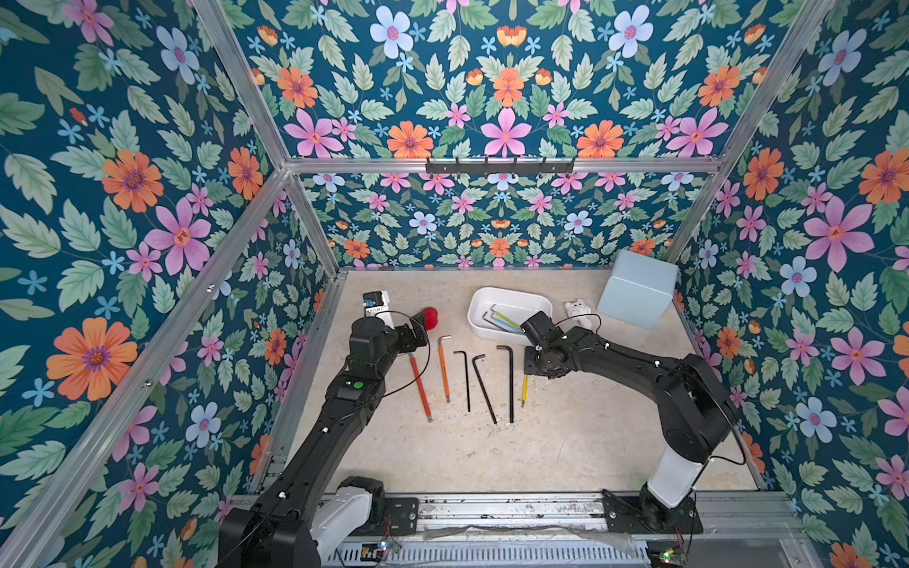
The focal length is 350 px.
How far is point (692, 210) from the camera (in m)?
1.062
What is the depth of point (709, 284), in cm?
103.9
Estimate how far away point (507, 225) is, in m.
1.134
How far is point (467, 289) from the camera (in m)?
1.172
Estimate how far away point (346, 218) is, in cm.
110.2
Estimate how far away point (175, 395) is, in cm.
65.3
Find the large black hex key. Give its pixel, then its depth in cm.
(512, 404), 91.2 cm
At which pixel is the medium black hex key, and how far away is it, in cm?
(483, 385), 95.2 cm
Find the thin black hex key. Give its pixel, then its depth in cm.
(454, 351), 101.7 cm
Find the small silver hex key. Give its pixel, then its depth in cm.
(483, 316), 109.6 cm
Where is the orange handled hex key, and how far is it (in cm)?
(445, 336), 105.0 cm
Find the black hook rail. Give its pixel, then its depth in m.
(543, 168), 0.938 m
